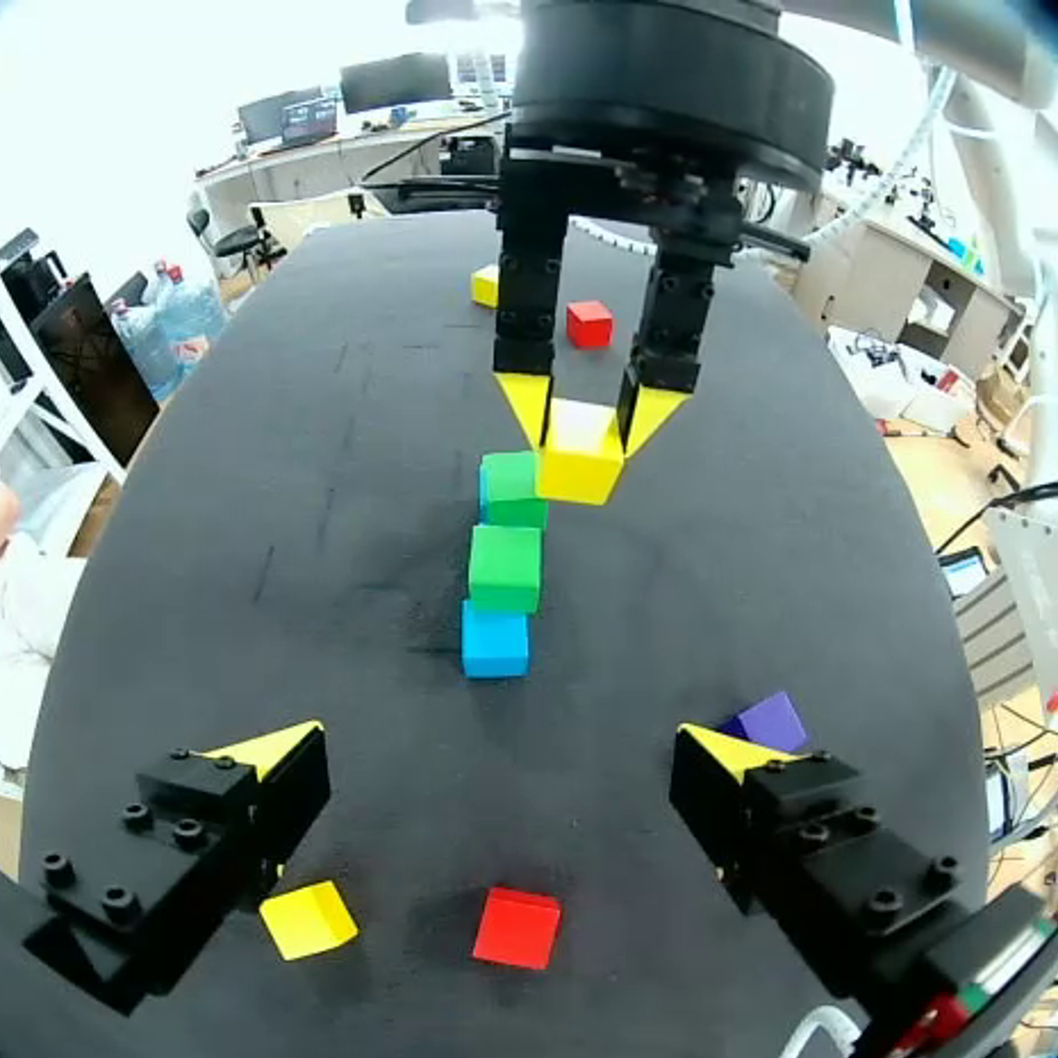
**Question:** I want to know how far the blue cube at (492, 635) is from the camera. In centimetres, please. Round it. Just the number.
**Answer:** 22

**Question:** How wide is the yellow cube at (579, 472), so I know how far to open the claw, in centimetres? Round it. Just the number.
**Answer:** 3

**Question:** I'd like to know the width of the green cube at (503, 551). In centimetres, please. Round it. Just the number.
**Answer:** 3

